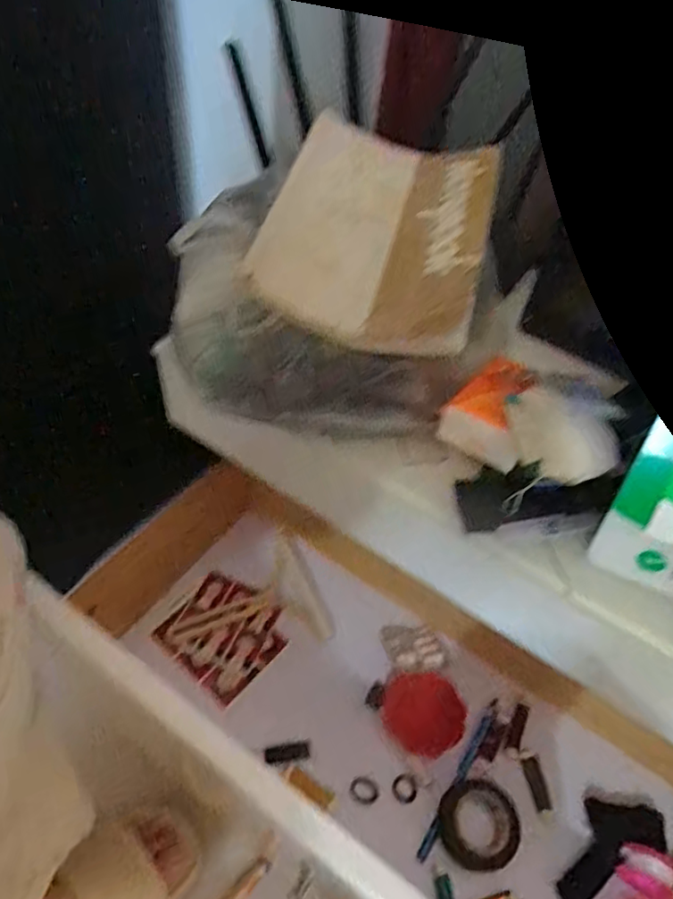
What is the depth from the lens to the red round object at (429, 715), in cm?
53.6
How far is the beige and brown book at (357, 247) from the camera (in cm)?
39.3
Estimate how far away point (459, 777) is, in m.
0.511
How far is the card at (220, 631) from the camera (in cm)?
58.1
